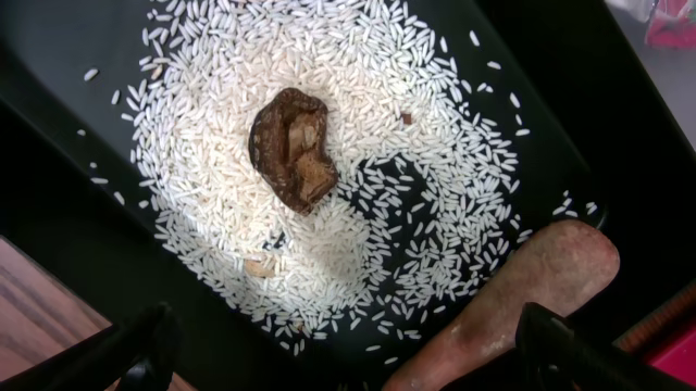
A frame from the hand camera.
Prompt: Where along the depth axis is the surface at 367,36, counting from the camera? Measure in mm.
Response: 141 mm

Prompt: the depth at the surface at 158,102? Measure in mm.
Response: 140 mm

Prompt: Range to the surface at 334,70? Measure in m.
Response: 0.143 m

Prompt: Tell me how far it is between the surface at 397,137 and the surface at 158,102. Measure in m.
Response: 0.098 m

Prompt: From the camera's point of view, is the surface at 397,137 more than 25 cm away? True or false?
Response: False

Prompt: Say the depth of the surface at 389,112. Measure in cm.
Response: 14.8 cm

